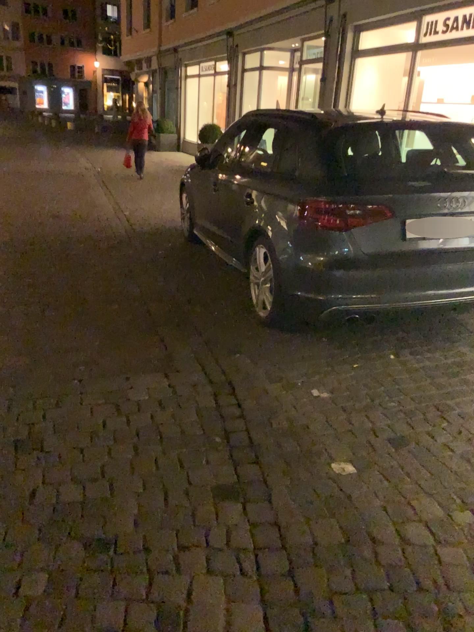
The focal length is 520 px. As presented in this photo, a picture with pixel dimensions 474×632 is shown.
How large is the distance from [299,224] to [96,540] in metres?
2.00

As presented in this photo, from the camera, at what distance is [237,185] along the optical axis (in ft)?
12.9

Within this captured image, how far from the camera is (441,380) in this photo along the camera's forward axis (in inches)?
114

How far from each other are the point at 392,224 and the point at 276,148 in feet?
3.59

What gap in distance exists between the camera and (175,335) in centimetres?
336

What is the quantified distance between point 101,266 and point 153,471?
9.80 feet

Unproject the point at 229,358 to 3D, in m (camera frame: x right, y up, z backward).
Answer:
(-0.04, -0.29, -3.10)

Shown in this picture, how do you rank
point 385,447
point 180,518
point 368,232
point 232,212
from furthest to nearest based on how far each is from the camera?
point 232,212 → point 368,232 → point 385,447 → point 180,518

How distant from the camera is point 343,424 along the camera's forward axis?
8.09ft

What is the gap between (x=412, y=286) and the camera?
9.73ft

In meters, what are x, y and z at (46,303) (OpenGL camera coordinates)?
(-1.35, 0.04, -3.75)

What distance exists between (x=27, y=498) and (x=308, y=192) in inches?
84.1

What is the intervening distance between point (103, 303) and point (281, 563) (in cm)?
255

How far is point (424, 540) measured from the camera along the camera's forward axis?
5.90ft

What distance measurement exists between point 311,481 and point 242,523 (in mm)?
366

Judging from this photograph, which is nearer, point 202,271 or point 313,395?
point 313,395

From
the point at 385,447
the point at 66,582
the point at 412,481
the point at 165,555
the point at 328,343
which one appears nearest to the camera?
the point at 66,582

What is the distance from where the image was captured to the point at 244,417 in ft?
8.25

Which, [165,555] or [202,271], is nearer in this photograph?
[165,555]

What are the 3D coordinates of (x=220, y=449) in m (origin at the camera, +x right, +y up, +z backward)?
(-0.07, -0.61, -2.27)

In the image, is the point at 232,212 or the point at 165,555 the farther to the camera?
the point at 232,212

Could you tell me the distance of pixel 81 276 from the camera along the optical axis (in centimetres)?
442

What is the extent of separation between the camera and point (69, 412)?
244 centimetres
